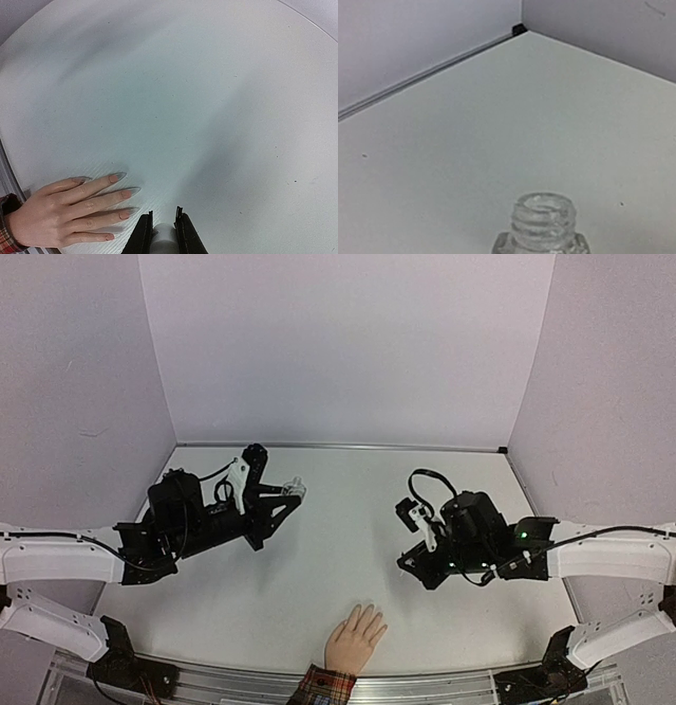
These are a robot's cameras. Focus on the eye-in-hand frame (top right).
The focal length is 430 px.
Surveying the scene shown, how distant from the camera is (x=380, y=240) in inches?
17.45

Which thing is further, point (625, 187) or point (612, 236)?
point (625, 187)

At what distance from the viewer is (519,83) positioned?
0.72 m

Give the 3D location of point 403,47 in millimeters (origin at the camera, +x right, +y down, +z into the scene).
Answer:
(-181, -136, 736)

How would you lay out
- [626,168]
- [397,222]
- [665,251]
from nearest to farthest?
[665,251] → [397,222] → [626,168]

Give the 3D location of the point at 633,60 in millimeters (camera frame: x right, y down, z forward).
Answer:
(242, -127, 804)

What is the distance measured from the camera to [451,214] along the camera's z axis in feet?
1.56

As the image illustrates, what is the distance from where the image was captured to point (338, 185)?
51.1 centimetres

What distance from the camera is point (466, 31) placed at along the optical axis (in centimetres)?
83.7

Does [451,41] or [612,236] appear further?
[451,41]

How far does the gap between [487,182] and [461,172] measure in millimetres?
38

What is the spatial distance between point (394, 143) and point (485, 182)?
149 mm

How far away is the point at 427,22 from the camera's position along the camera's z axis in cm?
75.4

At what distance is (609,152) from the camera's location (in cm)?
56.5

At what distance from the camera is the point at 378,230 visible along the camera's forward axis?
45.4 cm

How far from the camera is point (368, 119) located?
2.075ft

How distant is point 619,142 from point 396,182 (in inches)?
11.86

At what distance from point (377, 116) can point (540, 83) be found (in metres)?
0.27

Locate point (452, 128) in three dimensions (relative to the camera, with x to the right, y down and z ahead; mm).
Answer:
(-78, 2, 613)

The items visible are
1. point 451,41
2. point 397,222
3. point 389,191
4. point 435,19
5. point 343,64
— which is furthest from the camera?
point 451,41

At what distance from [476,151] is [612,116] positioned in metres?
0.21

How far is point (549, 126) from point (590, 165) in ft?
0.32

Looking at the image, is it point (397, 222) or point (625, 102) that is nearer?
point (397, 222)
